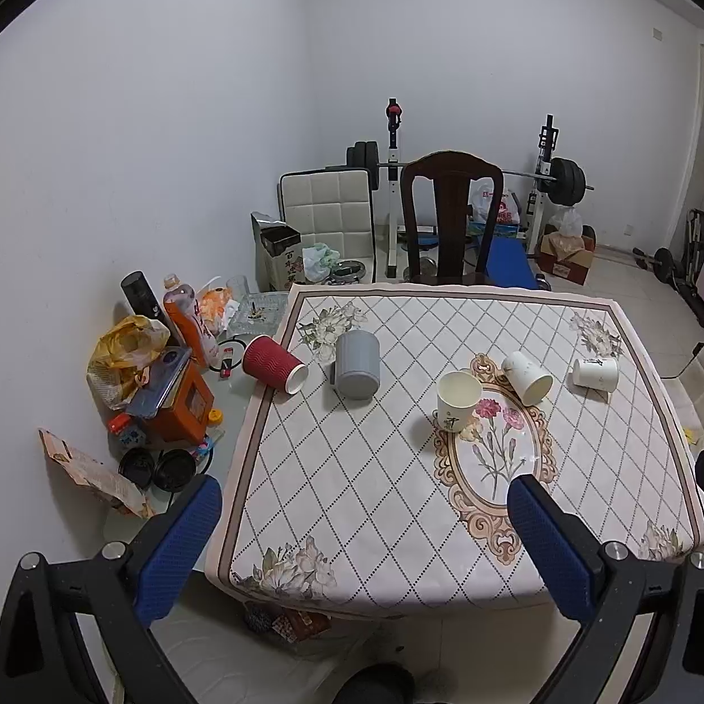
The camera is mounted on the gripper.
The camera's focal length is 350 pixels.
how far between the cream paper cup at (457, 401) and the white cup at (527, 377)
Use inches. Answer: Around 6.2 in, point to point.
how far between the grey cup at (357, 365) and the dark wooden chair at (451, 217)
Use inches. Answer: Around 38.7 in, point to point.
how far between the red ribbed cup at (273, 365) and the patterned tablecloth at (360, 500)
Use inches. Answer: Around 11.1 in, point to point.
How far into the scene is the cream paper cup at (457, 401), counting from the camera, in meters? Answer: The depth is 0.510 m.
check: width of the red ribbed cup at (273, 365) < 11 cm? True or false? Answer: True
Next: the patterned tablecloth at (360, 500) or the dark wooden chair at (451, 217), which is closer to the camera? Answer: The patterned tablecloth sits closer.
